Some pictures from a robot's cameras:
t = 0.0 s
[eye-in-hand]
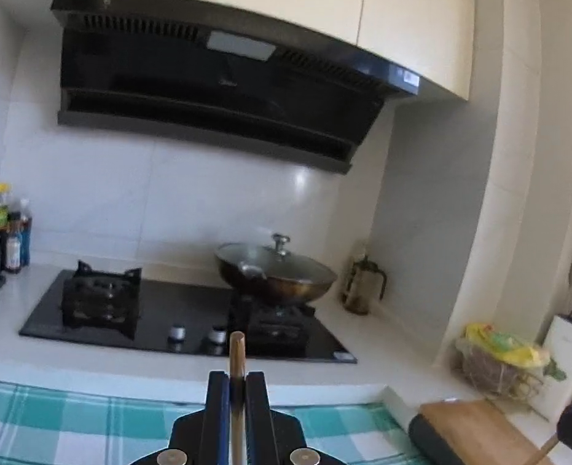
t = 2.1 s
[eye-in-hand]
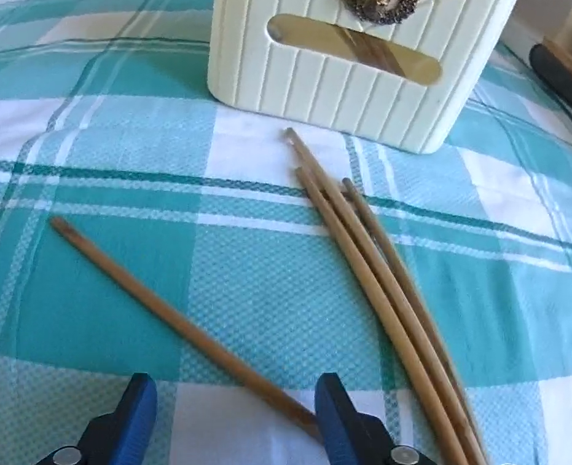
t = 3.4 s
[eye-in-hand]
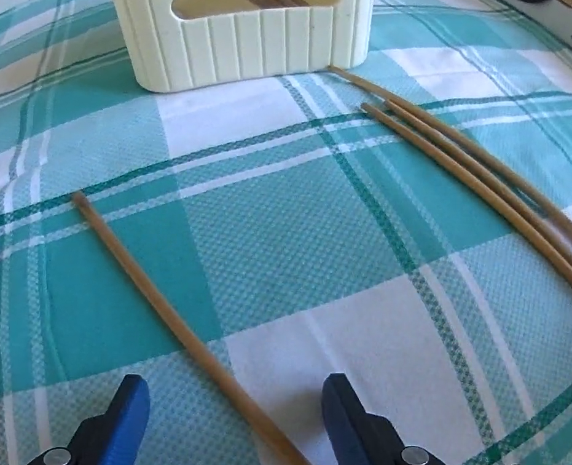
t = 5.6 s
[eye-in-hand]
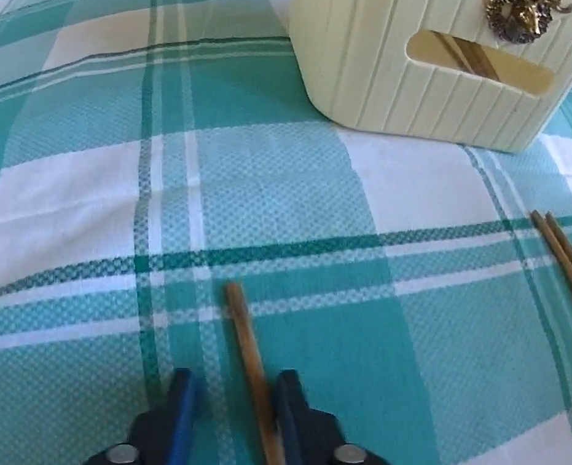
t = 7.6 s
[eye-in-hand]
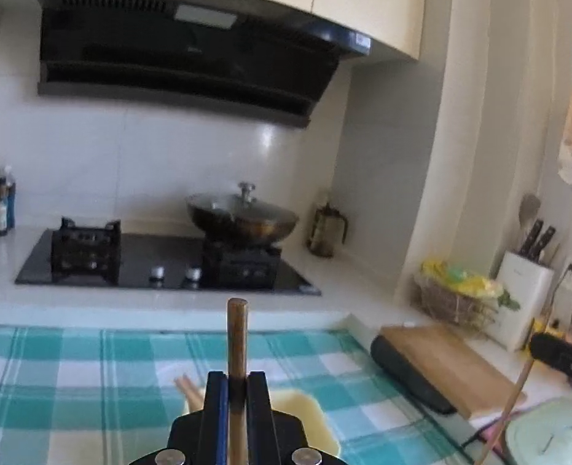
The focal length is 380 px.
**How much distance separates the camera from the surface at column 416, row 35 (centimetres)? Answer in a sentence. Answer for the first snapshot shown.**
The surface at column 416, row 35 sits 87.2 centimetres from the camera.

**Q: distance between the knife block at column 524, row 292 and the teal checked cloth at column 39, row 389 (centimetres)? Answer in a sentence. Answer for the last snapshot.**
The estimated distance from the teal checked cloth at column 39, row 389 to the knife block at column 524, row 292 is 113.4 centimetres.

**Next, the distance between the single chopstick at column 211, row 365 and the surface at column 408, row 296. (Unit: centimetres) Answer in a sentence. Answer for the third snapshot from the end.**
The direct distance between the single chopstick at column 211, row 365 and the surface at column 408, row 296 works out to 7.9 centimetres.

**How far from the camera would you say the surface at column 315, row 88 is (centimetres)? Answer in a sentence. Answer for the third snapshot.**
The depth at the surface at column 315, row 88 is 22.5 centimetres.

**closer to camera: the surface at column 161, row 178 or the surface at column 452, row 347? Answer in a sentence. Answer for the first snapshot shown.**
Looking at the surface at column 161, row 178 and the surface at column 452, row 347, the camera sits closer to the surface at column 452, row 347.

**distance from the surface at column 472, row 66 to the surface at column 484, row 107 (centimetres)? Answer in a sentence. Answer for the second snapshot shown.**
The segment joining the surface at column 472, row 66 and the surface at column 484, row 107 has a length of 17.8 centimetres.

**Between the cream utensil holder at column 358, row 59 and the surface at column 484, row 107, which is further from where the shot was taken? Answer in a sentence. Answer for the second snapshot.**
Of the surface at column 484, row 107 and the cream utensil holder at column 358, row 59, the more remote from the camera is the surface at column 484, row 107.

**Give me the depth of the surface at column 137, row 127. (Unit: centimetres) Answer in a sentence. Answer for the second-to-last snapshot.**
The surface at column 137, row 127 sits 17.9 centimetres from the camera.

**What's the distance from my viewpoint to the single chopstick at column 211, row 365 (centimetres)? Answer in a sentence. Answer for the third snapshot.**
From where the picture was taken, the single chopstick at column 211, row 365 is about 12.4 centimetres away.

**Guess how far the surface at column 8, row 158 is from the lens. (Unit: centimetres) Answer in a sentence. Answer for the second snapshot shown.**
The surface at column 8, row 158 lies at roughly 16.3 centimetres from the camera.

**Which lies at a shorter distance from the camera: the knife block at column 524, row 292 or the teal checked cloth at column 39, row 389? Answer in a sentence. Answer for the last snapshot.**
Of the knife block at column 524, row 292 and the teal checked cloth at column 39, row 389, the one in front from the camera's view is the teal checked cloth.

